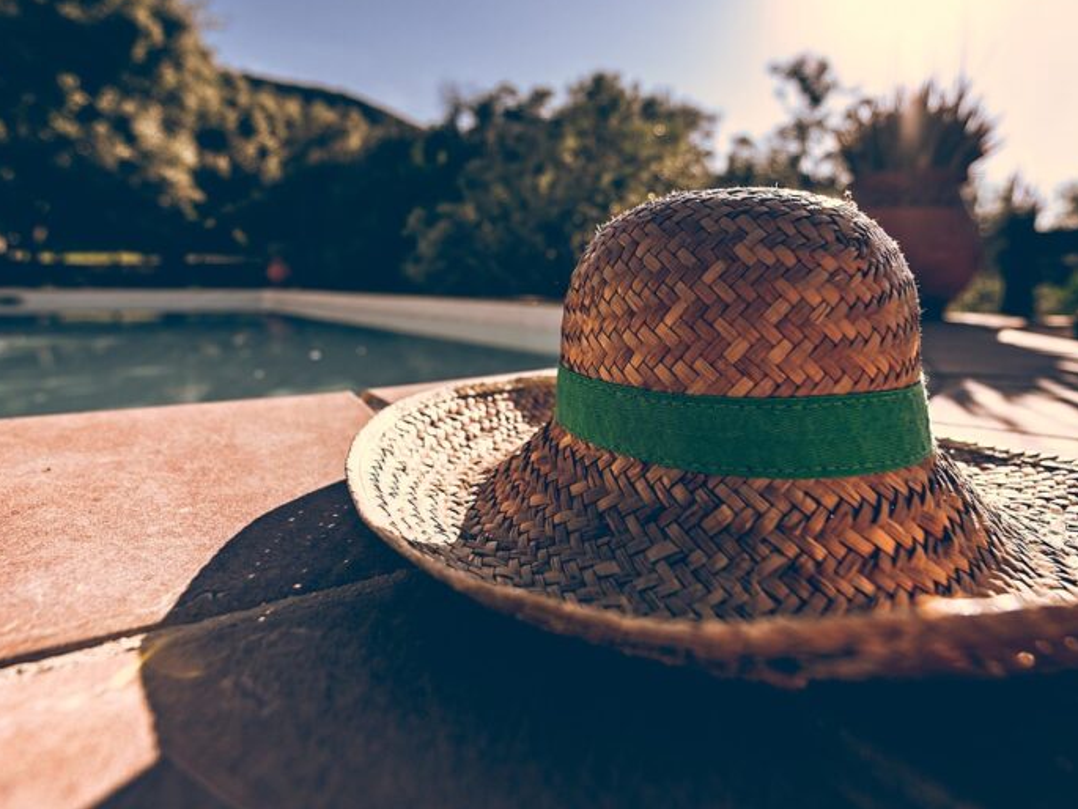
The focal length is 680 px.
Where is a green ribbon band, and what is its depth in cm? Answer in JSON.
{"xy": [749, 428], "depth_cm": 31.3}
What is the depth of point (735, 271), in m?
0.320
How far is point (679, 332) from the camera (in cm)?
32.1
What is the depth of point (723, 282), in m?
0.320
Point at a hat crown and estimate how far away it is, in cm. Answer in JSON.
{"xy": [743, 298], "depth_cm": 31.7}
